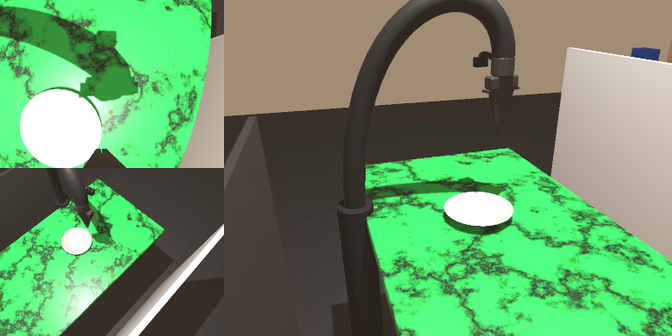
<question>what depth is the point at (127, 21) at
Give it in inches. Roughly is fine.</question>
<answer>14 inches</answer>
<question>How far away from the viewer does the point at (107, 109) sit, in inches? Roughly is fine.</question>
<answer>14 inches</answer>
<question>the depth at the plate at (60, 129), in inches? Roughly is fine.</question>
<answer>13 inches</answer>
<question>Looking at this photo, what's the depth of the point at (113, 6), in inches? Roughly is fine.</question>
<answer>13 inches</answer>
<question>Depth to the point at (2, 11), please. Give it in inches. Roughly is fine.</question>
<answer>12 inches</answer>
